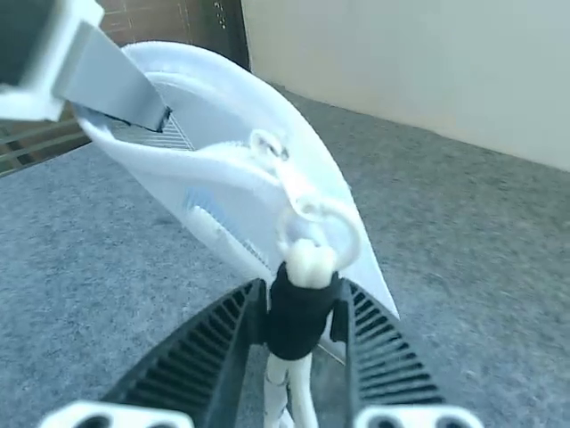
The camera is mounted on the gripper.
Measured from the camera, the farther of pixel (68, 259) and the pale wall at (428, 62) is the pale wall at (428, 62).
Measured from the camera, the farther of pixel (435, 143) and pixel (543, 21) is pixel (435, 143).
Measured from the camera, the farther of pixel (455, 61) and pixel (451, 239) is pixel (455, 61).
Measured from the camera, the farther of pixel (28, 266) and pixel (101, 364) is pixel (28, 266).
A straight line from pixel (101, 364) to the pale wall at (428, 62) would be 45.9 cm long.
